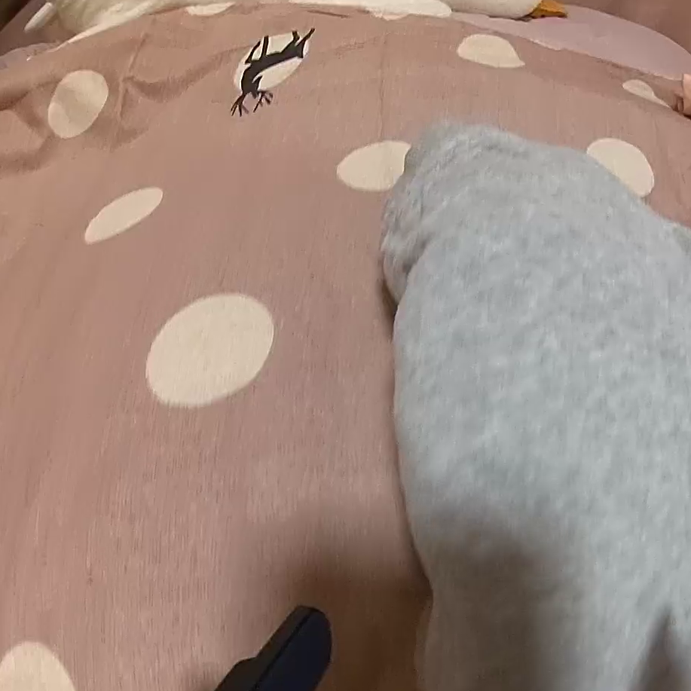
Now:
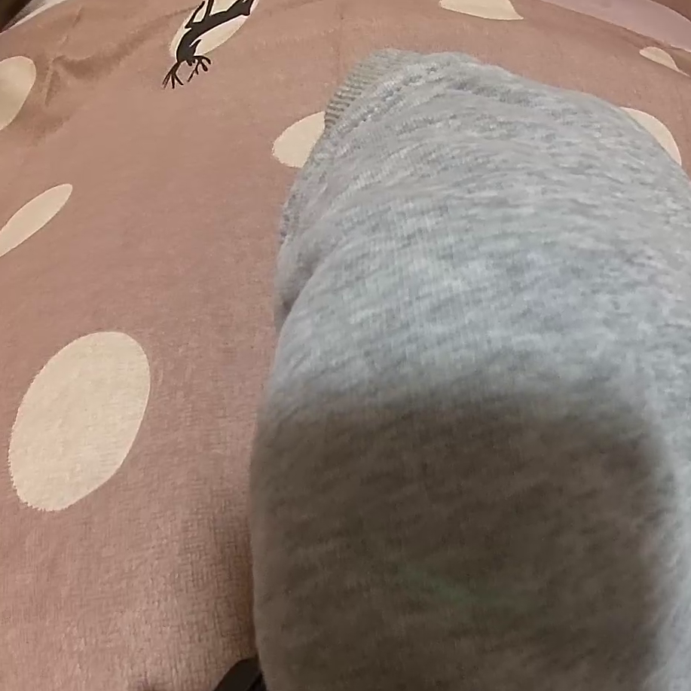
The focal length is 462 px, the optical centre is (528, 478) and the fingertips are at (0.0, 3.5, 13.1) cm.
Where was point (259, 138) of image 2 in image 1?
[326, 163]
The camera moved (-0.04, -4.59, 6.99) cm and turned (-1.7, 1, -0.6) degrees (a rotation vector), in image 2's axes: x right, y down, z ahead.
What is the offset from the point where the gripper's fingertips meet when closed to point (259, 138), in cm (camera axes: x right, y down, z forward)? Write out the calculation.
Match in image 1: (326, 163)
Lens distortion: too large to triangulate
Depth: about 16.3 cm
Right of the camera: about -14.3 cm
Down from the camera: about -18.1 cm
Offset = (right, down, depth) - fingertips = (-14.3, -18.1, 16.3) - (0.0, 3.5, 13.1) = (-14.3, -21.6, 3.2) cm
Between the fingers? no
